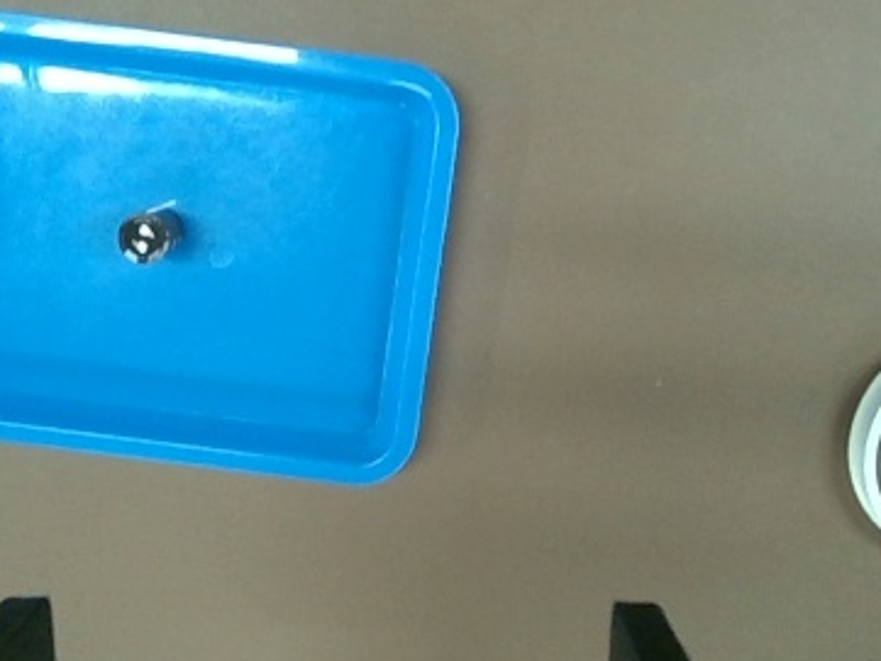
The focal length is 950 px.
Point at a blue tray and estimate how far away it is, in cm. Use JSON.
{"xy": [262, 347], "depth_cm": 61.6}
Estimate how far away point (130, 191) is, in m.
0.598
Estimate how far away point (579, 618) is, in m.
0.652
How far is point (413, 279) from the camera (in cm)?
58.5
